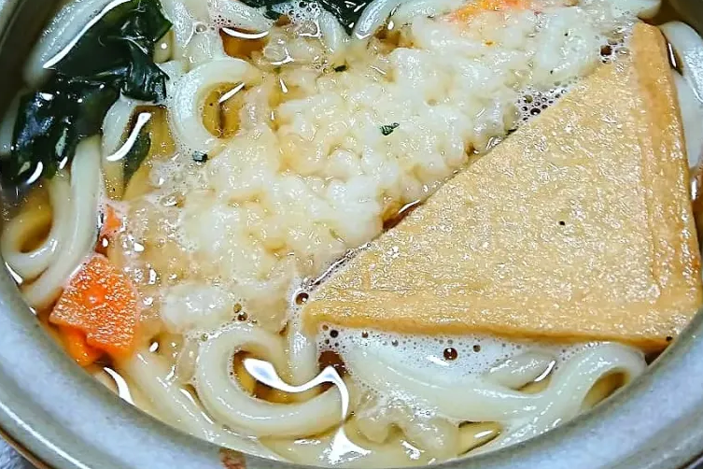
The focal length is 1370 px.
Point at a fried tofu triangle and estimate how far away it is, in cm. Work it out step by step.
Location: (548, 228)
Endpoints: (307, 323), (685, 155)
Span in pixels = sqrt((685 - 307)^2 + (323 - 155)^2) = 414 px
Real span: about 8.6 cm
Distance from the camera = focal length * real span / span in pixels = 1370 * 8.6 / 414 = 28.5 cm
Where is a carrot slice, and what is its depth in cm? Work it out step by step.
Location: (100, 306)
Endpoints: (81, 265), (123, 354)
Span in pixels = sqrt((123 - 81)^2 + (354 - 265)^2) = 98 px
Real span: about 2.0 cm
Distance from the camera = focal length * real span / span in pixels = 1370 * 2.0 / 98 = 28.0 cm
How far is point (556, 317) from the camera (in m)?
0.28
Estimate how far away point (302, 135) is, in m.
0.30
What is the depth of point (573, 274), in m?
0.28
